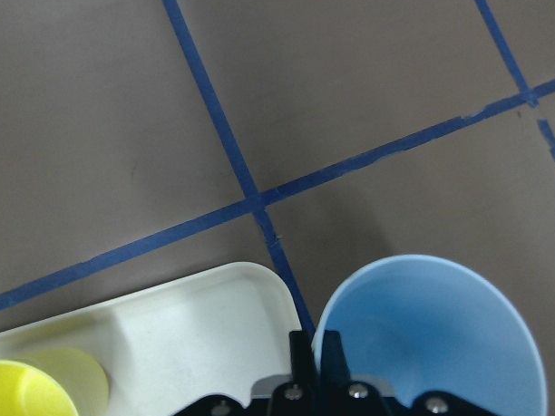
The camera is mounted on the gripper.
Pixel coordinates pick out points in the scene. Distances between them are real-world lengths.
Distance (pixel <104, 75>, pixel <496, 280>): 32.3 centimeters
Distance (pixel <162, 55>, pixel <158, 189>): 9.8 centimeters
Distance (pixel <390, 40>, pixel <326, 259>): 18.0 centimeters
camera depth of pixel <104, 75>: 29.7 centimeters
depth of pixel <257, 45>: 31.4 centimeters
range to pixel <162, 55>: 30.5 centimeters
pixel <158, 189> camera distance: 29.2 centimeters
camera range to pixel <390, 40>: 32.9 centimeters
